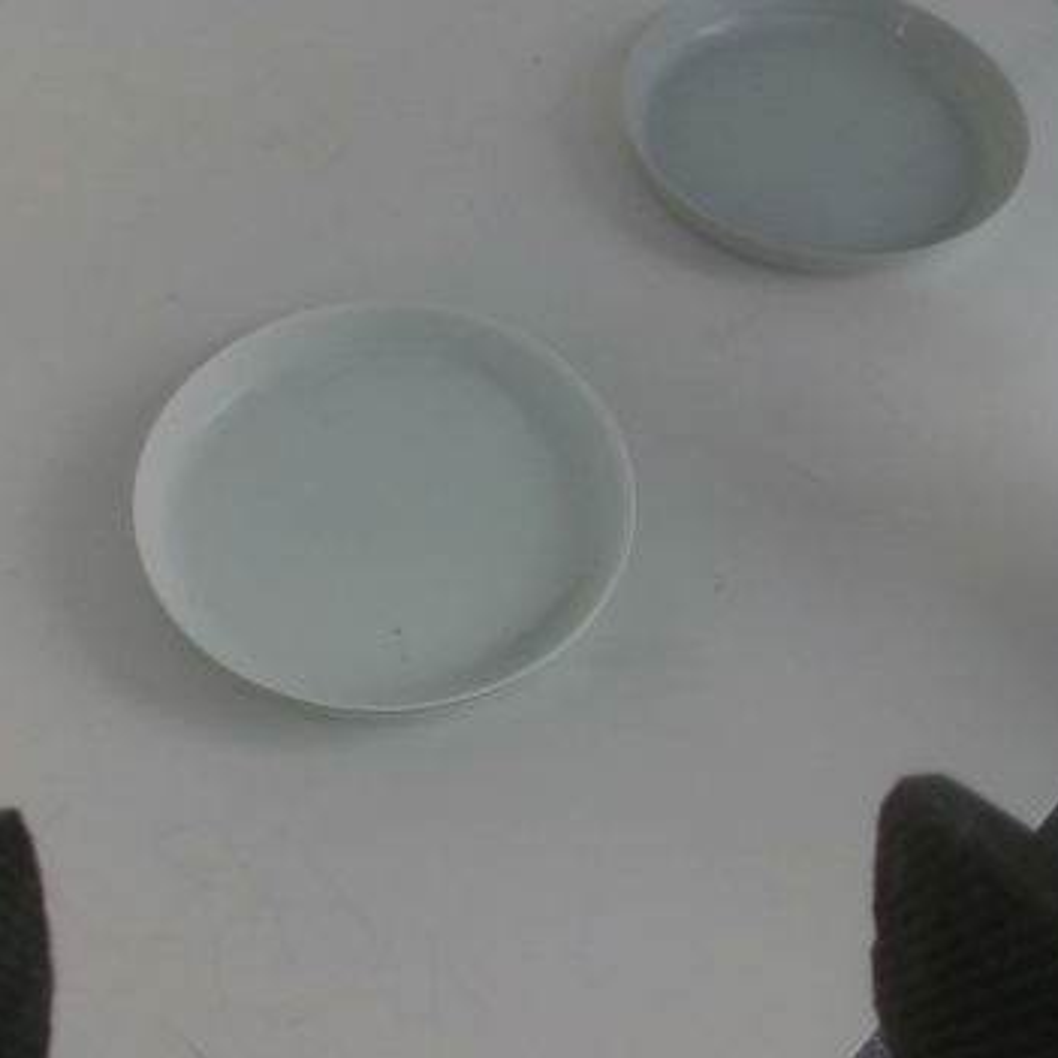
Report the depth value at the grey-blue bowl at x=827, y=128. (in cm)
66cm.

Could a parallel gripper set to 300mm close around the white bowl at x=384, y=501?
Yes.

